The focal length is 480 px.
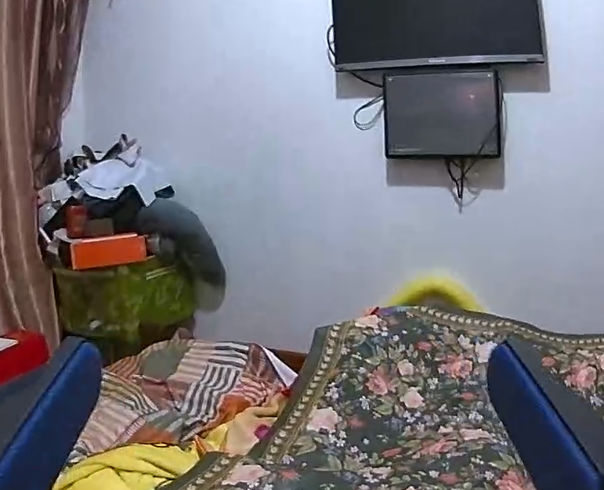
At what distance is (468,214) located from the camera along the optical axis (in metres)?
1.571

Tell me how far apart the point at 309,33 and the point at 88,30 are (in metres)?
1.209

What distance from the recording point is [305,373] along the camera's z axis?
875mm

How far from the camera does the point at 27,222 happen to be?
1731 millimetres

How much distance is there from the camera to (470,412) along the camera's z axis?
2.415 feet

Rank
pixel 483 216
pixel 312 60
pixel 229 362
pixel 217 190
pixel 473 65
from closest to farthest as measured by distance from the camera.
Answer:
pixel 229 362 < pixel 473 65 < pixel 483 216 < pixel 312 60 < pixel 217 190

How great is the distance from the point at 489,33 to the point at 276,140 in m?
0.871

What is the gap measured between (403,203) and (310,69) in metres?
0.594

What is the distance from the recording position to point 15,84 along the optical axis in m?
1.698

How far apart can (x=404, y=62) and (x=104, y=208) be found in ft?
3.863

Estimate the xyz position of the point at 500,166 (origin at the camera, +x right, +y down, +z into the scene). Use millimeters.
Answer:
(661, -253, 1497)

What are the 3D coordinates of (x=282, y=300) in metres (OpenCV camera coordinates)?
(-0.077, 0.221, 1.905)

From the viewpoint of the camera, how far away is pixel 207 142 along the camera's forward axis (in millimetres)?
1914

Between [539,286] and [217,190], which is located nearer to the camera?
[539,286]

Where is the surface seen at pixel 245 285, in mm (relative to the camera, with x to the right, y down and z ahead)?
(-228, 164, 1956)

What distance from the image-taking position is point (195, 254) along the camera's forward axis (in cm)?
185.5

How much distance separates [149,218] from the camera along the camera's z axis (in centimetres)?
171.7

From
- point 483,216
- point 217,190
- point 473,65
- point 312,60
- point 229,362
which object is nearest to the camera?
point 229,362

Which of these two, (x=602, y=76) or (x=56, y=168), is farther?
(x=56, y=168)

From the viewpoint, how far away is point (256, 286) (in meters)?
1.936

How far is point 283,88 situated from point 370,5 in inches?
17.98

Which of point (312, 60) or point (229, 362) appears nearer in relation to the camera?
point (229, 362)

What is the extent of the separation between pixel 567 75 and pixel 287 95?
1.015 meters
